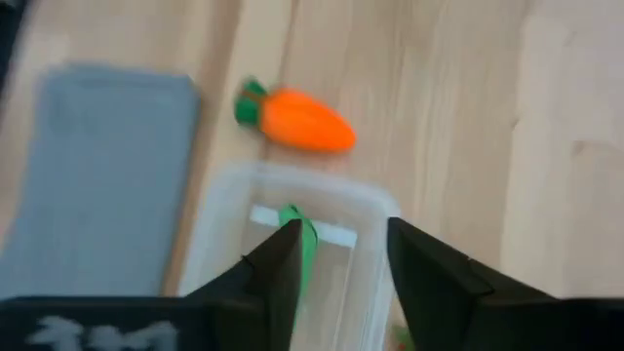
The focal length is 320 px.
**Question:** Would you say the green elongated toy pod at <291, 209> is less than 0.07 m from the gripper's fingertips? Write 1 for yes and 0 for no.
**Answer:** 0

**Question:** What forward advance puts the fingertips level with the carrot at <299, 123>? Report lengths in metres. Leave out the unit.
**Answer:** 0.124

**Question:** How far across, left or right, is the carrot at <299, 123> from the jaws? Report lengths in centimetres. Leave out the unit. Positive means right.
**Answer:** -2.1

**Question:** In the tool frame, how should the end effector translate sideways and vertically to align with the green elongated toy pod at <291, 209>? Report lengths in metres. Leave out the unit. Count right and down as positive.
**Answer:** -0.027, 0.047

